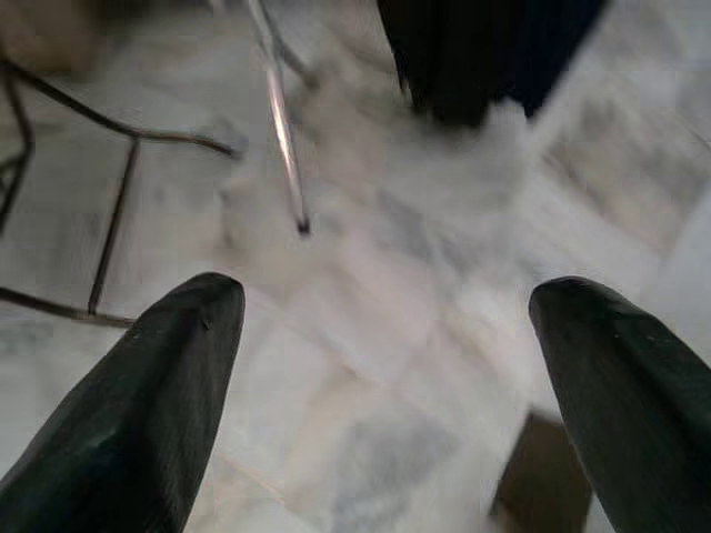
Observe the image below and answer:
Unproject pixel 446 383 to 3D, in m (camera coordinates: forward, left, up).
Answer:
(0.780, -0.150, -0.204)

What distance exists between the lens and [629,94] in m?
1.007

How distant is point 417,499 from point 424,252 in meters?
0.434

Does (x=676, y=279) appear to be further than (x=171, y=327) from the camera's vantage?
Yes

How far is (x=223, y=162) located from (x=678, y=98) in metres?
1.023

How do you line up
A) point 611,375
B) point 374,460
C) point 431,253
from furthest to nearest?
point 431,253
point 374,460
point 611,375

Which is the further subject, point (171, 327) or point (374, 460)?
point (374, 460)

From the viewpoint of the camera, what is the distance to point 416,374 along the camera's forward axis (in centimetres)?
79.1

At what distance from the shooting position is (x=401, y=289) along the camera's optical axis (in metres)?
0.859

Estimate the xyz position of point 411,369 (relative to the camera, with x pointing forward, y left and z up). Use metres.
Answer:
(0.795, -0.091, -0.182)

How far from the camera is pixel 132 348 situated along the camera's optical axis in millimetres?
66

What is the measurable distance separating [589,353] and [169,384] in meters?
0.067

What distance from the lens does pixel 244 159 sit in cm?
101.8

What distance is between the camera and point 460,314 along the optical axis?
83.1 centimetres

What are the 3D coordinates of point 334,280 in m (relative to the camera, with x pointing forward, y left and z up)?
(0.875, 0.048, -0.027)

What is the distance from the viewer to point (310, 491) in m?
0.721

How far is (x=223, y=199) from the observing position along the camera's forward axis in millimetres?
972

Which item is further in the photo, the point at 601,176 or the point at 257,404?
the point at 601,176

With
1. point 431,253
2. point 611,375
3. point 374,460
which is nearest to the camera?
point 611,375

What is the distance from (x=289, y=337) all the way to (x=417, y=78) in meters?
0.539

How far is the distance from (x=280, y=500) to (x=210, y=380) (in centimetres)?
73.9

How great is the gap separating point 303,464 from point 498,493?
0.312 meters

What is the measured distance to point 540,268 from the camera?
2.800 ft
